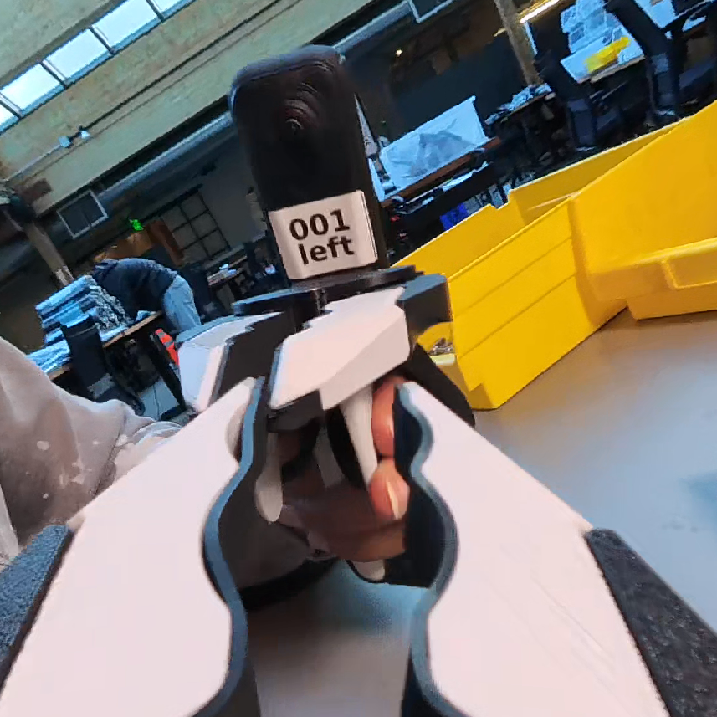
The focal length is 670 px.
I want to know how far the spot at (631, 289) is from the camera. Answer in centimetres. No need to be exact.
49 cm
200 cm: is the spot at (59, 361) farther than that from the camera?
Yes
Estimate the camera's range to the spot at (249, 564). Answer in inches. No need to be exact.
15 in
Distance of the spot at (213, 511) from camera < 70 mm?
No
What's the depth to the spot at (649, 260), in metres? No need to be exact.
0.47 m
